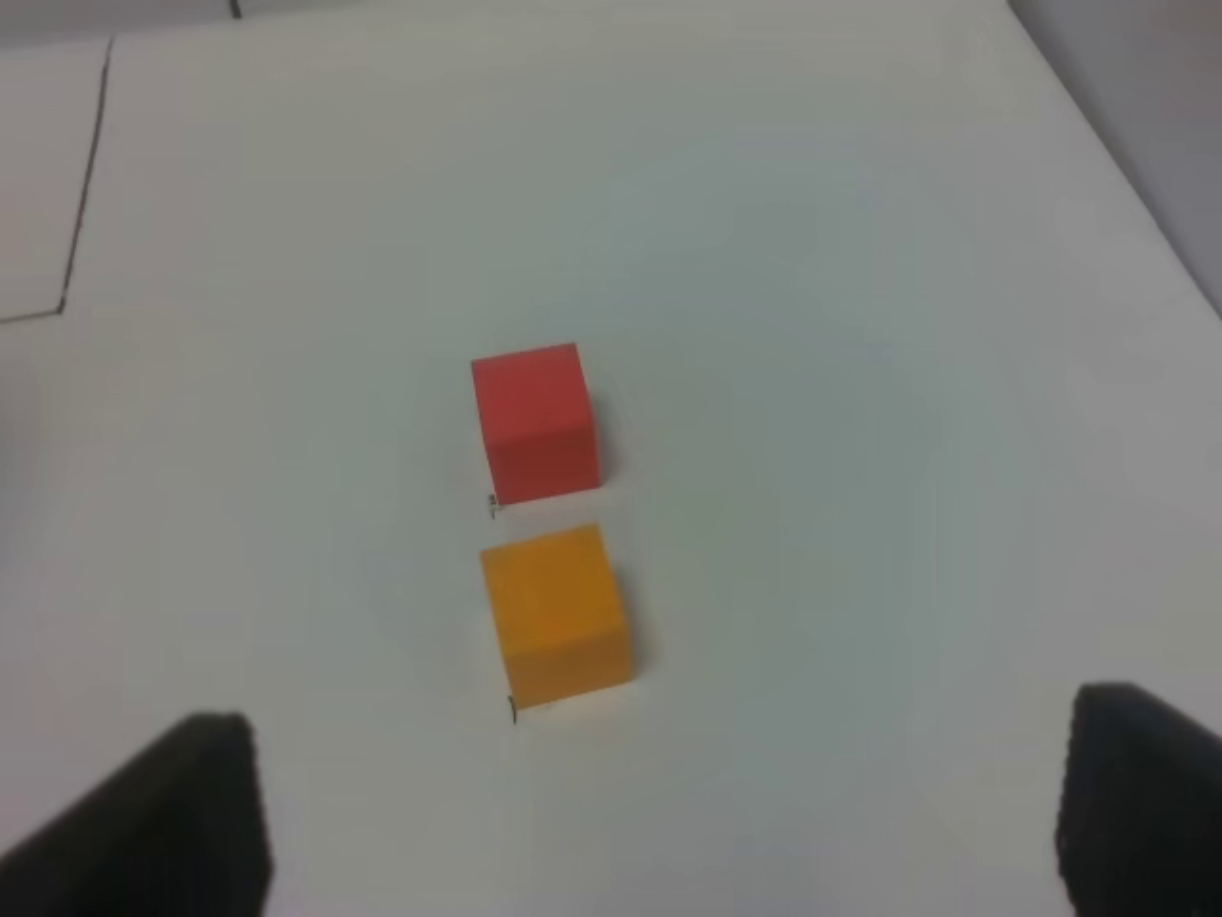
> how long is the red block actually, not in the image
56 mm.
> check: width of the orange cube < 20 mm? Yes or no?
No.
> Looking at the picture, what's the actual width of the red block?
40 mm.
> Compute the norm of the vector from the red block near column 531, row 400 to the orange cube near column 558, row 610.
87 mm.
